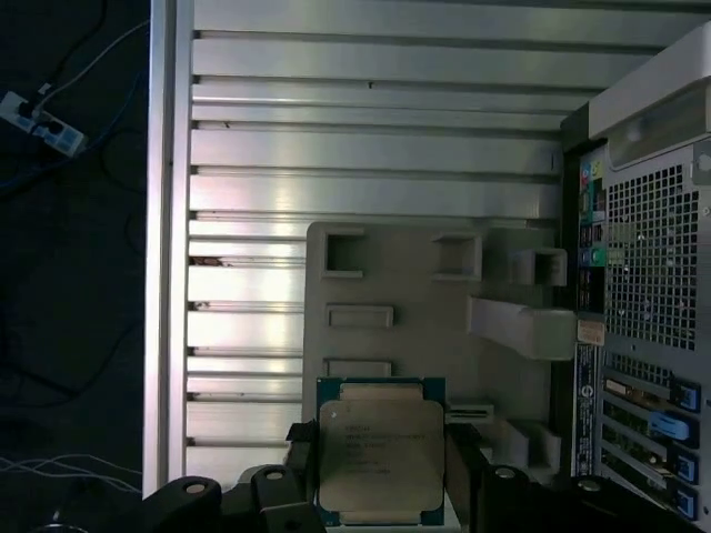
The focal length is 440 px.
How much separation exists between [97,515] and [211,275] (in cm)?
118.4

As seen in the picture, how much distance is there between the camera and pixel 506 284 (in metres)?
0.383

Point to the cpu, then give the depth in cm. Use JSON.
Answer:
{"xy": [382, 453], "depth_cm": 14.4}

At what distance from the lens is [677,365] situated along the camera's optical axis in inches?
10.24

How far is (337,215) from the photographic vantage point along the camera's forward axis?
0.387 meters

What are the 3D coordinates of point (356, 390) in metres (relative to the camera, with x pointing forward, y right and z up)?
(0.149, 0.000, -0.040)

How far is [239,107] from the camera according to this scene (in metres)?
0.382

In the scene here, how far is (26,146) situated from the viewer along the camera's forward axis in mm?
1151

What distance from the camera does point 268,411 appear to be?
38.5cm

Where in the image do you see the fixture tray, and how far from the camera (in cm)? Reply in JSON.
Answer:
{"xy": [422, 299], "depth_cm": 38.0}

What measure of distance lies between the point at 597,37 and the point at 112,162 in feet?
3.845

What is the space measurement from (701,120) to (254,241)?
0.320 metres

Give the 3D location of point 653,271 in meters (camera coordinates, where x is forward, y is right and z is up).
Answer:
(0.283, 0.194, 0.000)

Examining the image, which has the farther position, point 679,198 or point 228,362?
point 228,362

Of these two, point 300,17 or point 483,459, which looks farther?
point 300,17

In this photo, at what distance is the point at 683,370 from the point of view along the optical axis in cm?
25.5

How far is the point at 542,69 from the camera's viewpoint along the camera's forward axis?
1.274 ft

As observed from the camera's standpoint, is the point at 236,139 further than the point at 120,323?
No

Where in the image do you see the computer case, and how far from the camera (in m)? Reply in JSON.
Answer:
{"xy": [646, 332], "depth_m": 0.288}

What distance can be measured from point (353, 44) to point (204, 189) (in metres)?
0.182
